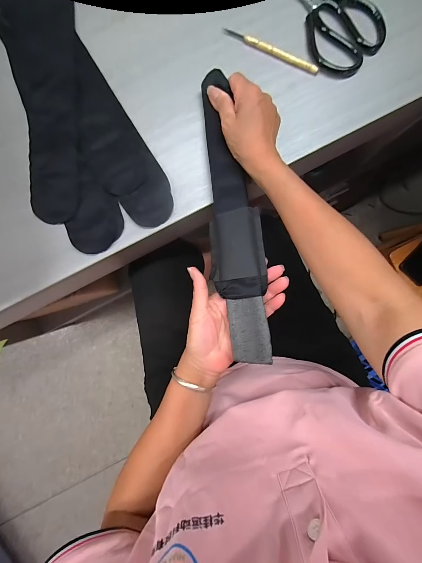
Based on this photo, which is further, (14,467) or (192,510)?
(14,467)

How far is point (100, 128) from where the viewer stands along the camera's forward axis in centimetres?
37.2

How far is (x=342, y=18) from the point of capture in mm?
376

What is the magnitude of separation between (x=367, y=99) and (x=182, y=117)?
0.870ft

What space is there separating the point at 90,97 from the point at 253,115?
230 millimetres

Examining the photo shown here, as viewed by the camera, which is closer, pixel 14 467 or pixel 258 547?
pixel 258 547

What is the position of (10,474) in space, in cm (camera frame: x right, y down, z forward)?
(-81.3, 78.0, 108.9)

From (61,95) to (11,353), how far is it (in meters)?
1.058

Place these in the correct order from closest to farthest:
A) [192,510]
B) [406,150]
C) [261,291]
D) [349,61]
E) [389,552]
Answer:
1. [389,552]
2. [192,510]
3. [261,291]
4. [349,61]
5. [406,150]

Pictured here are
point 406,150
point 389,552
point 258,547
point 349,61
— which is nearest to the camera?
point 389,552

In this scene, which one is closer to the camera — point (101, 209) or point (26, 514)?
point (101, 209)

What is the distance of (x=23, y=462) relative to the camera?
3.600 feet

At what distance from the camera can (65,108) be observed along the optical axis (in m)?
0.366

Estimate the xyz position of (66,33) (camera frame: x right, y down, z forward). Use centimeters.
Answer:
(-20.1, -34.5, 37.4)

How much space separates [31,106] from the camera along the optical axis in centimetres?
36.7

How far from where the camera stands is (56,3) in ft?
1.229

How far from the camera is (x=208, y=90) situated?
355 millimetres

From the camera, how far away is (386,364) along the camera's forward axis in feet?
0.838

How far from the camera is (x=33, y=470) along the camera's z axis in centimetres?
109.5

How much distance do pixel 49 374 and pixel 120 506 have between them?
0.971 metres

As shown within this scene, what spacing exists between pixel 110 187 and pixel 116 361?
0.892 meters

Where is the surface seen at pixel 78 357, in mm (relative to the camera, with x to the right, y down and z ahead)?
(-541, 309, 1099)

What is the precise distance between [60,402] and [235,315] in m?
1.094
